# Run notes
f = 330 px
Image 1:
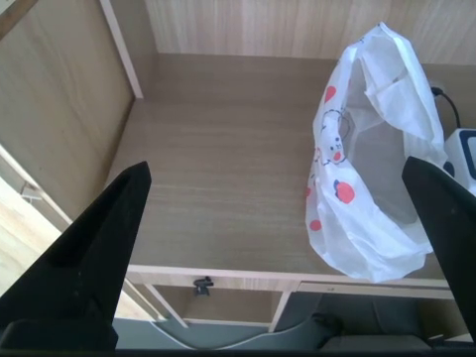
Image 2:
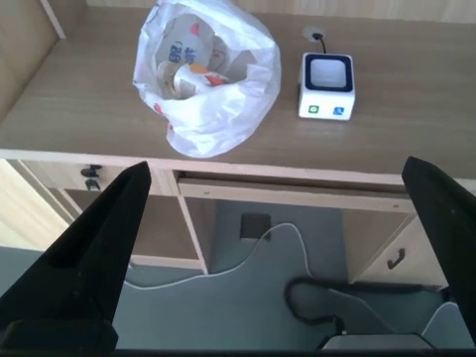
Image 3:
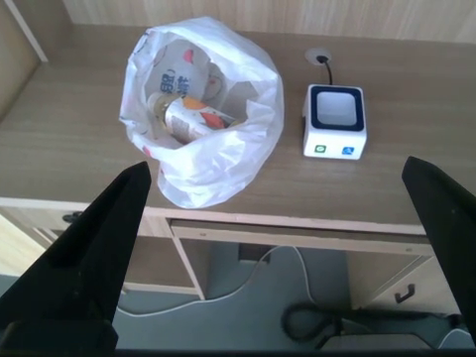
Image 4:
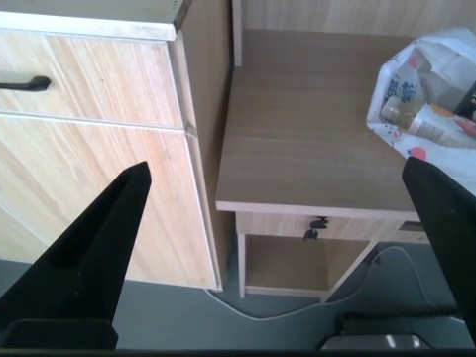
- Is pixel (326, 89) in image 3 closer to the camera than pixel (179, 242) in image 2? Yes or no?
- Yes
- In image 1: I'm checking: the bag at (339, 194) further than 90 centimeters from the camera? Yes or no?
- No
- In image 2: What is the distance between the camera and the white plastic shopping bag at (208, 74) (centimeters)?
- 59.7 centimeters
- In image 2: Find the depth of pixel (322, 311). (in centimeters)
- 108.5 centimeters
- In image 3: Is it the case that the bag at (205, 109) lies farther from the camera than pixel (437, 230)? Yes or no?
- Yes
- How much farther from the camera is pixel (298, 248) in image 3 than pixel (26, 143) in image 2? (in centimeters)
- 62.2 centimeters
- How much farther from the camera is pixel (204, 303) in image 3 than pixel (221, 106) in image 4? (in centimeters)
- 46.6 centimeters
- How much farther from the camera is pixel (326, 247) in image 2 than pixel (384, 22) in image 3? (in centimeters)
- 49.6 centimeters
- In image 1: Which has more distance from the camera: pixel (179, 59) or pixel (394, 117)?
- Pixel (179, 59)
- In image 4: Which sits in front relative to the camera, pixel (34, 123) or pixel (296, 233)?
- Pixel (34, 123)
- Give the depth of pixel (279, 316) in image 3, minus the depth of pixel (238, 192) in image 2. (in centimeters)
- 41.4 centimeters
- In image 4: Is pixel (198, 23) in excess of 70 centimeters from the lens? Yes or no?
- No
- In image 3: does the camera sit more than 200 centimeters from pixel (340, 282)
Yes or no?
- No
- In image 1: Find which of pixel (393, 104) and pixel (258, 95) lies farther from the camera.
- Pixel (258, 95)
